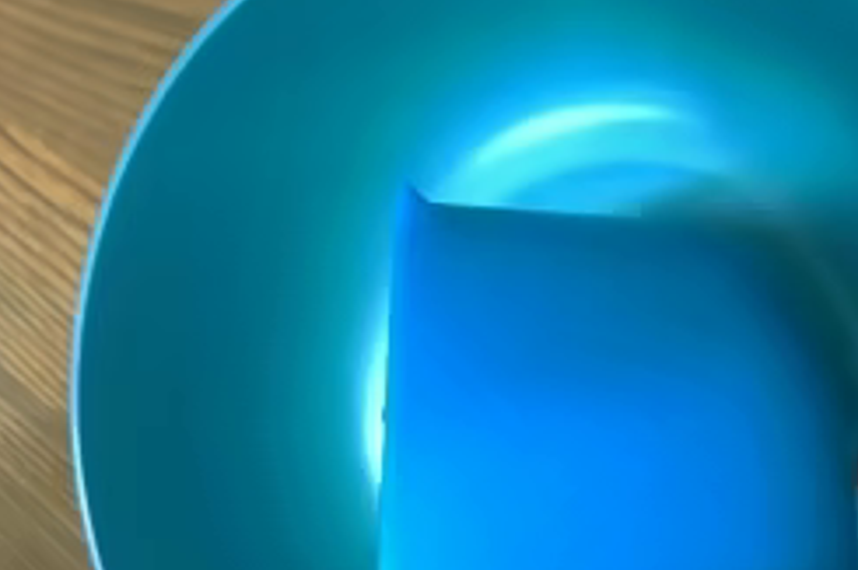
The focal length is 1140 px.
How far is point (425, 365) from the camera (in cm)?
10.8
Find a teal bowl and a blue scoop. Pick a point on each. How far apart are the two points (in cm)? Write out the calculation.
Teal bowl: pixel (576, 36), depth ≈ 20.3 cm
Blue scoop: pixel (614, 508), depth ≈ 10.5 cm
Difference in the image plane ≈ 7.4 cm
Depth difference = 20.3 − 10.5 = 9.8 cm
Total distance = √(difference in the image plane² + depth difference²) = √(7.4² + 9.8²) = 12.3 cm
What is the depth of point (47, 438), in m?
0.36
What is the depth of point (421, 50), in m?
0.21
